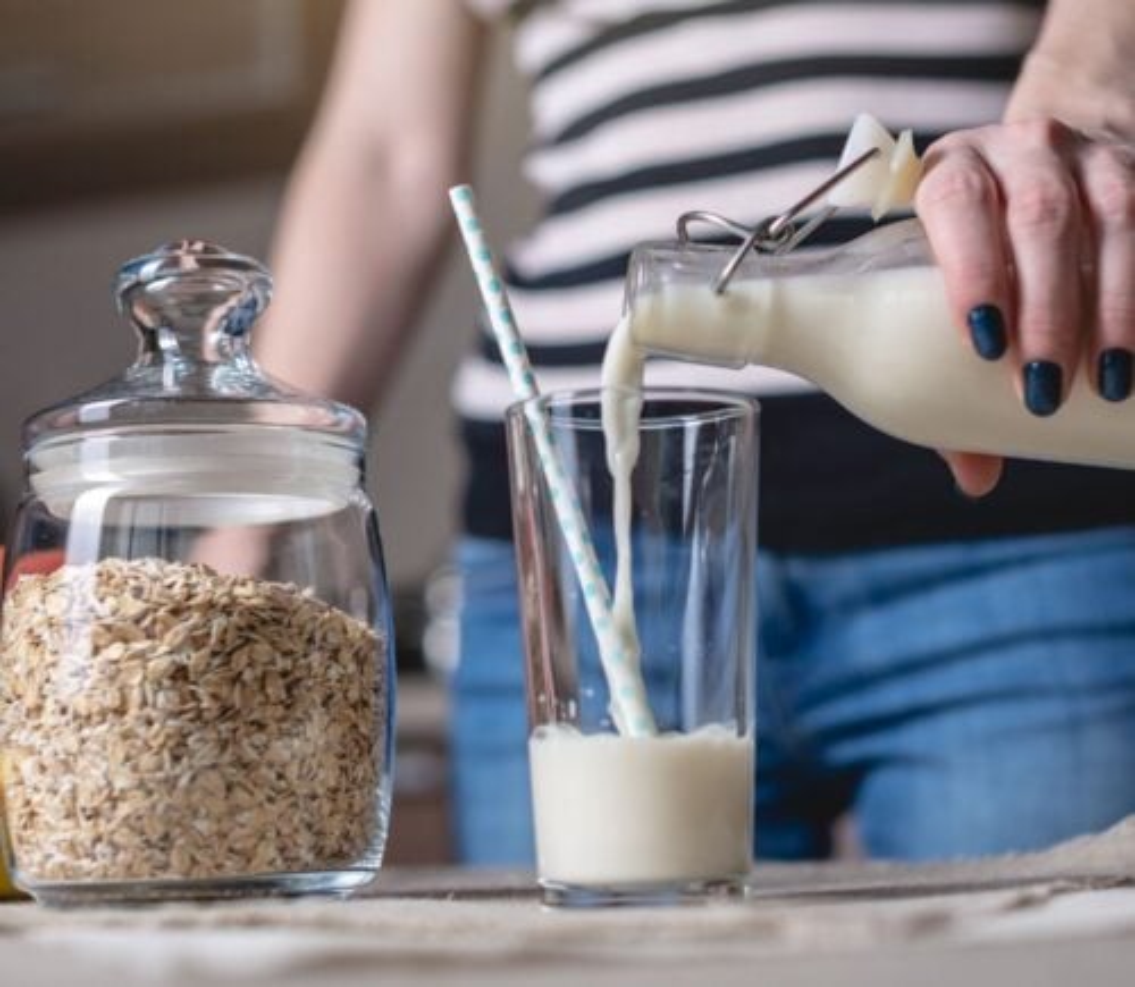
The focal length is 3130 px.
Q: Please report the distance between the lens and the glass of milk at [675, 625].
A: 859 mm
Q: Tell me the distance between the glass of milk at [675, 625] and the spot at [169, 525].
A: 152 mm
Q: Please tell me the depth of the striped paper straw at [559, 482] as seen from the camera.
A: 865 mm
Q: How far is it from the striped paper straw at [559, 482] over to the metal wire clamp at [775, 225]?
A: 94 mm
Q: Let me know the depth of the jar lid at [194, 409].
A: 895 mm
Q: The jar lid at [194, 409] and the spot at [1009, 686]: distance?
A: 400 mm
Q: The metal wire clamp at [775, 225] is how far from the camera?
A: 875 mm
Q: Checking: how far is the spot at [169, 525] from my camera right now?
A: 899 mm
